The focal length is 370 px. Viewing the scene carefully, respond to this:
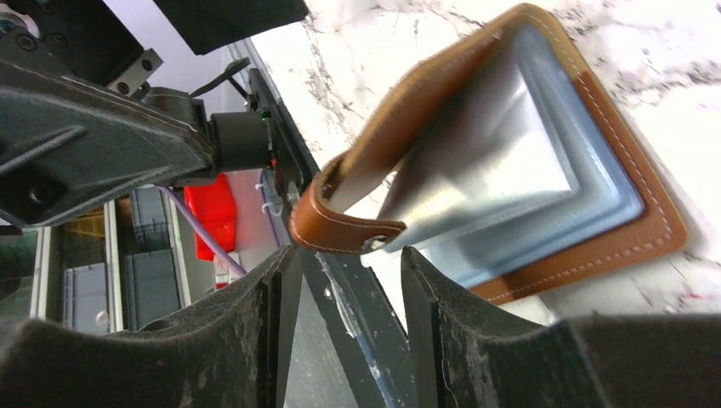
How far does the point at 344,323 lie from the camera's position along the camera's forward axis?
314 mm

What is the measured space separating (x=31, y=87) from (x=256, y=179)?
1.414 feet

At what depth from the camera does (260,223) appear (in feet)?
1.790

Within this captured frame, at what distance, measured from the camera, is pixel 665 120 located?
9.9cm

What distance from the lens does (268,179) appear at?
46.4cm

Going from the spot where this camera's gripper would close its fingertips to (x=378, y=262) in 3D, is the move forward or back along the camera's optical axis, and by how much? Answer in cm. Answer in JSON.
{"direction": "forward", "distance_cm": 10.4}

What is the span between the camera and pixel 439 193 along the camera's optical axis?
151 mm

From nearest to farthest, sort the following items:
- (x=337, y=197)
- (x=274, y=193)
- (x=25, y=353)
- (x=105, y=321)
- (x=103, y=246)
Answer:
(x=25, y=353), (x=337, y=197), (x=274, y=193), (x=105, y=321), (x=103, y=246)

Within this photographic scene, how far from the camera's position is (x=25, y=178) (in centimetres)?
12.8

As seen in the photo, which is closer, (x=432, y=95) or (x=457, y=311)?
(x=457, y=311)

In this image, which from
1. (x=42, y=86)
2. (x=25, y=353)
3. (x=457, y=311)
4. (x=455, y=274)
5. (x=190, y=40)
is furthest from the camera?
(x=190, y=40)

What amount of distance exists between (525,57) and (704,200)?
65mm

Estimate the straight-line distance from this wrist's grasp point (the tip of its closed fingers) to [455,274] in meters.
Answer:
0.052

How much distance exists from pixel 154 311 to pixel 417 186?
2.146 meters

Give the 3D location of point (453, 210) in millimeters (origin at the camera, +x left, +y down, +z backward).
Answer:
(-37, 2, -148)

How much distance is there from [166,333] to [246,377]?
0.027 meters

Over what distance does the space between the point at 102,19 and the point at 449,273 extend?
20.5 centimetres

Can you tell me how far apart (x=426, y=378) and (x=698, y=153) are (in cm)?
9.0

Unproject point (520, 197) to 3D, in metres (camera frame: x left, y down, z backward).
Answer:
(-0.054, -0.003, -0.127)

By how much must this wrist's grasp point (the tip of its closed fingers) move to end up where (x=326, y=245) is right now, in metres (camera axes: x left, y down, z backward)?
(0.009, -0.004, 0.004)

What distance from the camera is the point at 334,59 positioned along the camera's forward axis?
0.263 meters

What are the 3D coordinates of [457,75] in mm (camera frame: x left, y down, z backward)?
(-33, -46, -128)

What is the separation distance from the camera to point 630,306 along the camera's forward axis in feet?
0.374

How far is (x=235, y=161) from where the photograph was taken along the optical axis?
37.8cm

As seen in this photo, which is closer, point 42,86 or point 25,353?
point 25,353

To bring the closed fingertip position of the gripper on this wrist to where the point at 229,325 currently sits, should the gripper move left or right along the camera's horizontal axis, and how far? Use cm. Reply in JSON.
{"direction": "left", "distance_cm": 2.1}

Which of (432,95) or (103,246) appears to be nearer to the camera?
(432,95)
